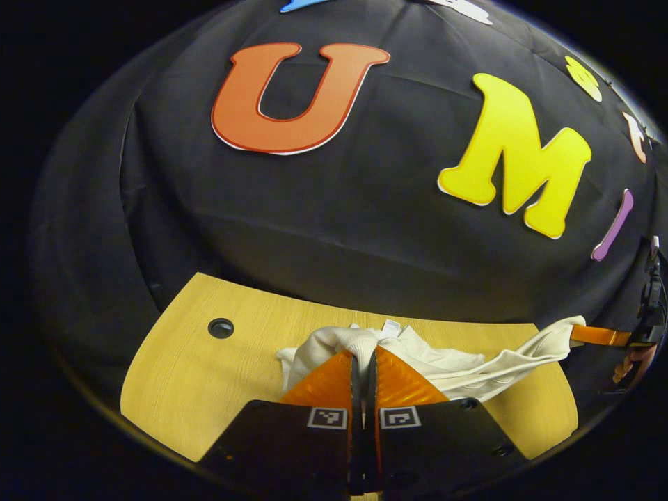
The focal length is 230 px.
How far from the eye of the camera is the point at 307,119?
0.273m

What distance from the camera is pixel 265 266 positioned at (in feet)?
1.434

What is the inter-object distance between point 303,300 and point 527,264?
0.509 m

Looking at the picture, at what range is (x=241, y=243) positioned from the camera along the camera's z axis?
0.410 meters

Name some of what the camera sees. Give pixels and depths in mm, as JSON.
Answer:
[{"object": "cream garment", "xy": [453, 366], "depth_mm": 344}, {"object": "wooden table", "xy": [201, 376], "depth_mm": 259}]

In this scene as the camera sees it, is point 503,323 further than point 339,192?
Yes

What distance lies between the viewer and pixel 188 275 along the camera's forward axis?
1.637ft

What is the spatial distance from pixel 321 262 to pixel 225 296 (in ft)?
0.756

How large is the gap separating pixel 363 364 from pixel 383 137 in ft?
1.012

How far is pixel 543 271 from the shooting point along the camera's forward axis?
348 mm

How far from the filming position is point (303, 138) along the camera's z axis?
0.290 meters

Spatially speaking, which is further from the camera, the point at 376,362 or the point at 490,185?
the point at 490,185

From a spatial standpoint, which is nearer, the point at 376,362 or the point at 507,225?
the point at 376,362

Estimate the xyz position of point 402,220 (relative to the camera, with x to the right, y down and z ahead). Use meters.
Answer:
(0.109, -0.056, 0.341)

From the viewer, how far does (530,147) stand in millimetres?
219

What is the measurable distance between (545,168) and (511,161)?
8.5cm

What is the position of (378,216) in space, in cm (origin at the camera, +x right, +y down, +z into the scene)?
(7.0, -6.2, 34.3)

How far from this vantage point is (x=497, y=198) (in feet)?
0.939
